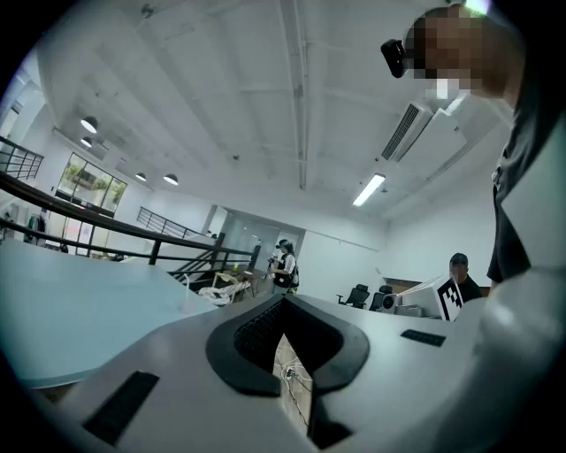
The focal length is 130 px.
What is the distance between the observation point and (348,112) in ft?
5.327

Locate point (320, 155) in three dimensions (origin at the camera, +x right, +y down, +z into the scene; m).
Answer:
(0.889, -1.639, 2.814)

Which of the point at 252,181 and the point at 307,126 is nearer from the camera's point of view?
the point at 307,126

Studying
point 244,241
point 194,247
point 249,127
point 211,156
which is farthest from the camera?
point 244,241

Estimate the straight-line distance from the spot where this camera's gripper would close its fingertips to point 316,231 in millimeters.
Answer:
3910

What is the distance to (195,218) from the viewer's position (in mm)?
4598

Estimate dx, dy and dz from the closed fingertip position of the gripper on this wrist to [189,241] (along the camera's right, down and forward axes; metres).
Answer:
(-1.162, 0.144, 1.368)

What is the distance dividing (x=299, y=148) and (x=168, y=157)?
5.250m

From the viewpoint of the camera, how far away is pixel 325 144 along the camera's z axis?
2464 millimetres

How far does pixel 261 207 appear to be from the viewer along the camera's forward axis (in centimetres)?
427.7

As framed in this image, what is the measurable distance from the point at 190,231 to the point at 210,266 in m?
1.636

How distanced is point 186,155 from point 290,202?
439.3cm

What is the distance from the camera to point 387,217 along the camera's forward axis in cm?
357.0

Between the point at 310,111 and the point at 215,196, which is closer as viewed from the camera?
the point at 310,111

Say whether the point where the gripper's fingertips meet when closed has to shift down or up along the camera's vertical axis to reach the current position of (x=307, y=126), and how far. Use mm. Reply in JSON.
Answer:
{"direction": "up", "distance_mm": 1814}

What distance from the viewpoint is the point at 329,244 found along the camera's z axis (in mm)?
3776

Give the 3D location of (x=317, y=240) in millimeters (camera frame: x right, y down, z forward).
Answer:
(1031, 413, 3853)

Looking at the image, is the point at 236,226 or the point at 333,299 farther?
the point at 236,226

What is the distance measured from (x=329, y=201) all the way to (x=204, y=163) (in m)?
4.890

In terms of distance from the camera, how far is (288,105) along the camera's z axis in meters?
1.925

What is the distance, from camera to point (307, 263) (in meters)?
3.745

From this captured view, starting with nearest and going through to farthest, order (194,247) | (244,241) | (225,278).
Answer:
(194,247), (225,278), (244,241)

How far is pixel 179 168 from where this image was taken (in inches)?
196.98

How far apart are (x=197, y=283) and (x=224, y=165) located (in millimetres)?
4328

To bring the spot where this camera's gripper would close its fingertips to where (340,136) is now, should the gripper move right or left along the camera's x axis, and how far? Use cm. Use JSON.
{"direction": "right", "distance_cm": 110.0}

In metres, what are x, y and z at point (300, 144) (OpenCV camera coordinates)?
(0.400, -1.792, 2.659)

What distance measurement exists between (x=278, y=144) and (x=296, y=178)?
4.469 ft
